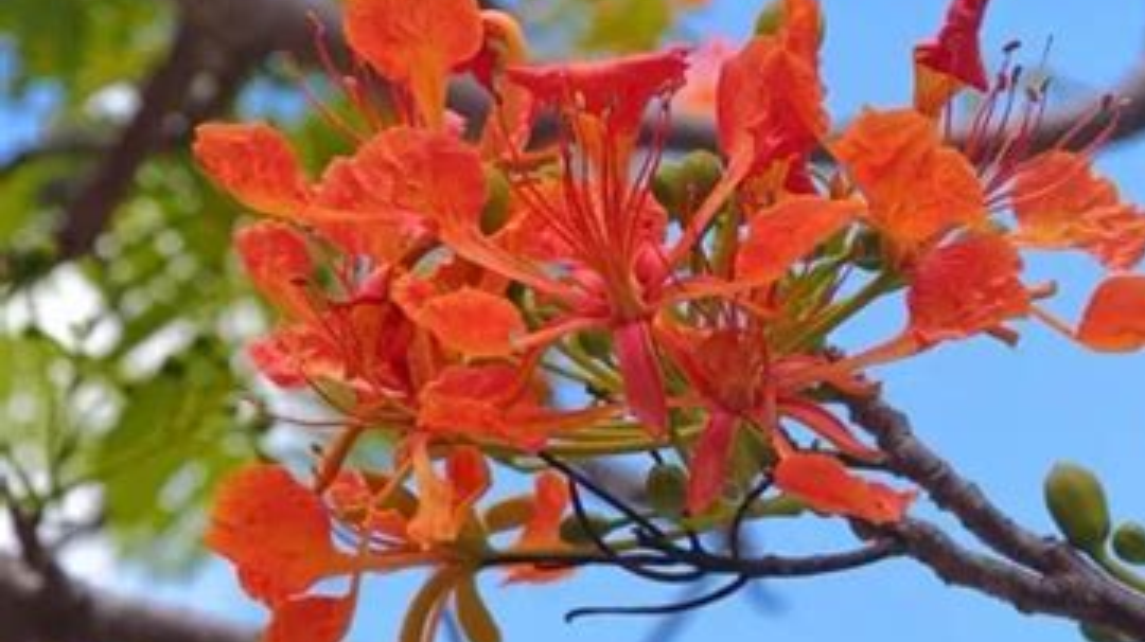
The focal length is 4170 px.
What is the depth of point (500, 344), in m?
0.79
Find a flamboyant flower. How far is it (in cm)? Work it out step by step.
Position in the image: (615, 293)
Opposite edges: (224, 484), (1082, 131)
Apparent size = sqrt((1082 - 224)^2 + (484 - 131)^2) = 928 px
Real size ≈ 18.2 cm
Depth = focal length * real size / apparent size = 4170 * 18.2 / 928 = 81.8 cm
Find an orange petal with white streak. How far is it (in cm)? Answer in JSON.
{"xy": [415, 23], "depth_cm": 84.8}
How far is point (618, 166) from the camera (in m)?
0.82
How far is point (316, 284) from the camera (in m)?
0.85
